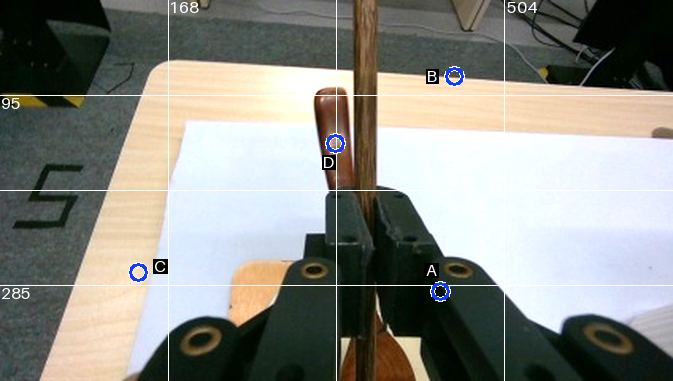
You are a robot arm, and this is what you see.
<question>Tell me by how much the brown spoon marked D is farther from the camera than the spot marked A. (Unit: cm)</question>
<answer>Looks like 7.7 cm.</answer>
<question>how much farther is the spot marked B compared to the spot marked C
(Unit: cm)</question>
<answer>Around 117.8 cm, I think.</answer>
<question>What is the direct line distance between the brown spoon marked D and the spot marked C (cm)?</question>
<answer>About 17.9 cm apart.</answer>
